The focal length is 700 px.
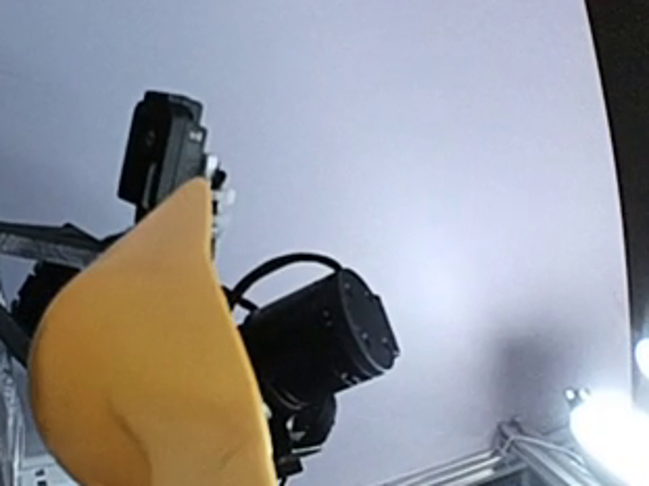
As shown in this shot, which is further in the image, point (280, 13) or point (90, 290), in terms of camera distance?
point (280, 13)

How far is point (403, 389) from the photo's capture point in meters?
0.832

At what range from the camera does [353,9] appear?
2.438ft

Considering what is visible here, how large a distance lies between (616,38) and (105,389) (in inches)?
118.52

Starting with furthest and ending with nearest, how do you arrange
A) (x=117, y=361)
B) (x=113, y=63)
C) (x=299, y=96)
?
(x=299, y=96)
(x=113, y=63)
(x=117, y=361)

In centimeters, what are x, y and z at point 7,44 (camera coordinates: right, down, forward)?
(-32.6, -20.9, 65.9)

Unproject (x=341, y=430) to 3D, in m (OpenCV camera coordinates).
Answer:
(0.023, 0.224, 0.821)

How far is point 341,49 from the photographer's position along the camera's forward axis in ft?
2.451

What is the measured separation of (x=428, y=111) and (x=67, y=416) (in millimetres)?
704

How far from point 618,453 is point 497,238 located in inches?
11.47

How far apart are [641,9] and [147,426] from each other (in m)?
2.905

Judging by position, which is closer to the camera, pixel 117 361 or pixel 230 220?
pixel 117 361

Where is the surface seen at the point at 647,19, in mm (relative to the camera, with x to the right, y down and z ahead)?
(1299, -867, 2504)

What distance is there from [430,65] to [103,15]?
0.364 m

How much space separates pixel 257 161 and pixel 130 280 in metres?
0.621

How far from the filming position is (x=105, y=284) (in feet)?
0.433

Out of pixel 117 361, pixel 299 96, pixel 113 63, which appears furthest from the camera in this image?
pixel 299 96

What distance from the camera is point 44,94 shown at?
678 millimetres

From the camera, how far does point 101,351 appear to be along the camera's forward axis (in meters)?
0.124

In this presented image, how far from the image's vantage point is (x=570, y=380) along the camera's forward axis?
890mm

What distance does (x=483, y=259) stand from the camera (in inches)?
32.65

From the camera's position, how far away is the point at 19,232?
0.879 feet
